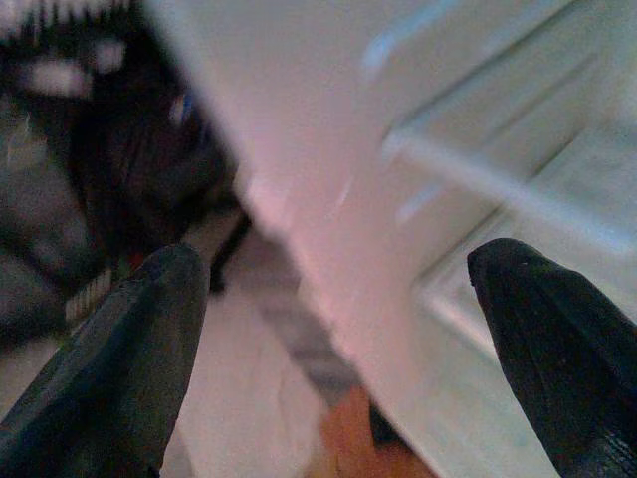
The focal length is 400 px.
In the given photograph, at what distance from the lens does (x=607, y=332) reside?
61mm

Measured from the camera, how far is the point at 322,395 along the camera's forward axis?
823mm

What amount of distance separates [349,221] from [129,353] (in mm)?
235

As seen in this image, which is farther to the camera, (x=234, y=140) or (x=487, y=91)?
(x=487, y=91)

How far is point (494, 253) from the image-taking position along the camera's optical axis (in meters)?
0.091

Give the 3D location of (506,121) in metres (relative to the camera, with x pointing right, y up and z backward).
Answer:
(0.150, 0.091, -0.321)

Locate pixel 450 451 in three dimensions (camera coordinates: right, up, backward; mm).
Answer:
(152, -247, -461)

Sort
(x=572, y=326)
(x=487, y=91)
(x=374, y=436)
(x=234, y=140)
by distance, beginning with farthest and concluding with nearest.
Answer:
(x=374, y=436) > (x=487, y=91) > (x=234, y=140) > (x=572, y=326)

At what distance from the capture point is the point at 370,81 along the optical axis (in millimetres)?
236

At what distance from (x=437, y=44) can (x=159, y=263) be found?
0.750 feet

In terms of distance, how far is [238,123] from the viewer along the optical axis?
21.0 centimetres

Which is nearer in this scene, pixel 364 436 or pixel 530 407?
pixel 530 407

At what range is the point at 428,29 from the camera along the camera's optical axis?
0.235 m

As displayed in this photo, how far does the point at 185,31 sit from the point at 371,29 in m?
0.100

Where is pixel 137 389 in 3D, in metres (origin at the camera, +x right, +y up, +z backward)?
(-0.029, -0.025, -0.065)

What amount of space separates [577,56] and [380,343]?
0.984 ft

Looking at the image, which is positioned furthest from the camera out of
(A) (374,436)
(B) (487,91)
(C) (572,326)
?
(A) (374,436)

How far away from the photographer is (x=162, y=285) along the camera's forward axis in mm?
75

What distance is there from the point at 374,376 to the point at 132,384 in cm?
39.0

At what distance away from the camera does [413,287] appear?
1.229 ft

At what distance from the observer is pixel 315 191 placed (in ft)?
0.853

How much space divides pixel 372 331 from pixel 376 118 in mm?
209

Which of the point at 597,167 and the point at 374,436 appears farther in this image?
the point at 374,436
